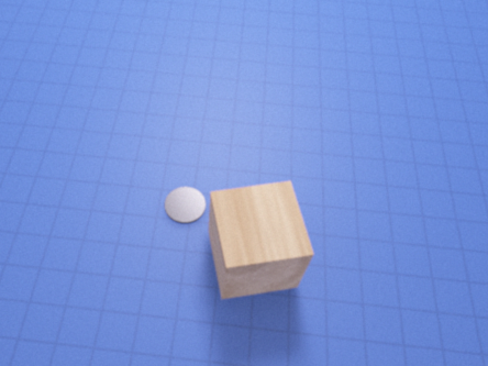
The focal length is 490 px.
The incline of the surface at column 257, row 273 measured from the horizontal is 90 degrees.
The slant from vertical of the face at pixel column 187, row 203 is 90 degrees.
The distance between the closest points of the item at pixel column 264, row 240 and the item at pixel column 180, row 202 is 0.009 m.
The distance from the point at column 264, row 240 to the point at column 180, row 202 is 0.074 m.
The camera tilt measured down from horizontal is 56 degrees.
